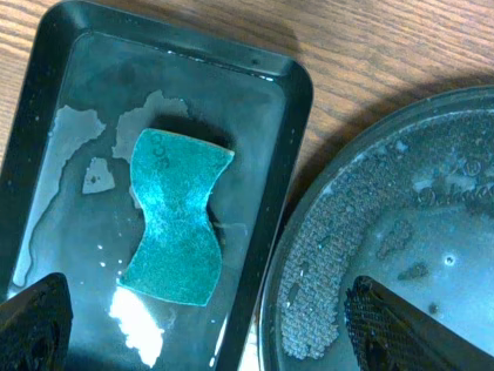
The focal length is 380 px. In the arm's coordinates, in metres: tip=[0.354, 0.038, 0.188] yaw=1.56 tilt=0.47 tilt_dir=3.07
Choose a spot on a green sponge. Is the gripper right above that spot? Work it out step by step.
Green sponge: pixel (178, 164)
Going straight down, the gripper lands at: (199, 212)
Offset right in the picture: about -0.014 m
Offset up in the picture: about 0.033 m
Picture right, in the arm's axes = (cos(yaw), sin(yaw)) = (cos(1.56), sin(1.56)) = (0.011, 1.000)
Picture up, in the arm's axes = (-sin(yaw), cos(yaw)) = (-1.000, 0.011)
Move = offset right * picture right + offset up * picture up = -0.014 * (0.011, 1.000) + 0.033 * (-1.000, 0.011) = (-0.033, -0.014) m
Target = tip + move = (0.354, 0.038) + (-0.033, -0.014) = (0.321, 0.024) m
Length of the move = sqrt((-0.033)^2 + (-0.014)^2) = 0.036 m
Lined up (within 0.02 m)? 0.036 >= 0.02, so no
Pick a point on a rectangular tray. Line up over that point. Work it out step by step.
Rectangular tray: pixel (129, 73)
Going straight down, the gripper lands at: (199, 212)
Offset right in the picture: about -0.055 m
Offset up in the picture: about 0.102 m
Picture right, in the arm's axes = (cos(yaw), sin(yaw)) = (cos(1.56), sin(1.56)) = (0.011, 1.000)
Picture up, in the arm's axes = (-sin(yaw), cos(yaw)) = (-1.000, 0.011)
Move = offset right * picture right + offset up * picture up = -0.055 * (0.011, 1.000) + 0.102 * (-1.000, 0.011) = (-0.103, -0.054) m
Target = tip + move = (0.354, 0.038) + (-0.103, -0.054) = (0.251, -0.016) m
Length of the move = sqrt((-0.103)^2 + (-0.054)^2) = 0.116 m
Lined up before moving (within 0.02 m)? 0.116 >= 0.02, so no
